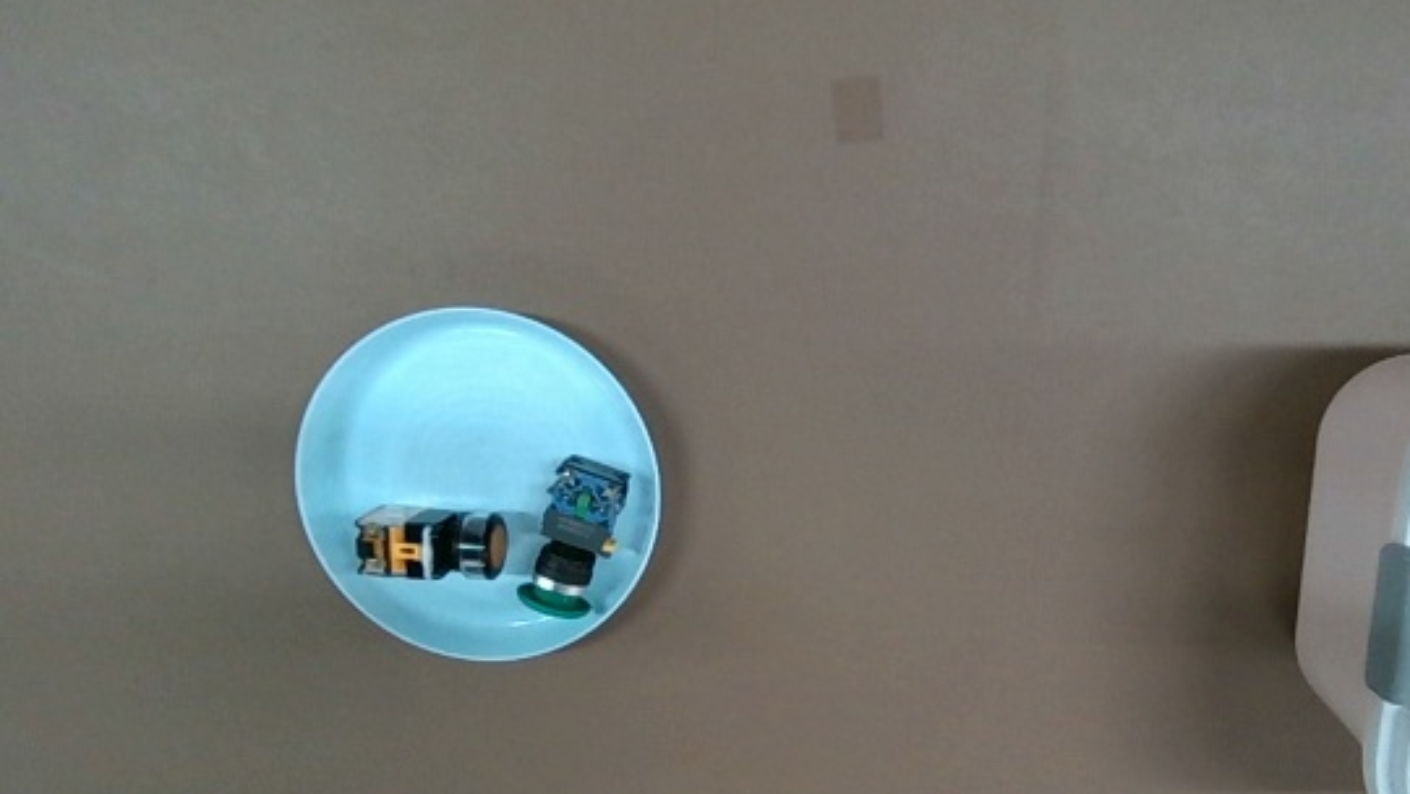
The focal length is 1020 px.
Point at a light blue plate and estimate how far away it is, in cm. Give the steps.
Position in the image: (455, 411)
Opposite edges: (296, 484), (659, 484)
Span in the image = 659 - 296 = 363 px
True span ≈ 18.4 cm
Depth = focal length * true span / span in the image = 1020 * 18.4 / 363 = 51.7 cm
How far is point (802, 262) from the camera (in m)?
0.509
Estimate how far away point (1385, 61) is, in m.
0.491
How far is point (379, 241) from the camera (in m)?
0.502
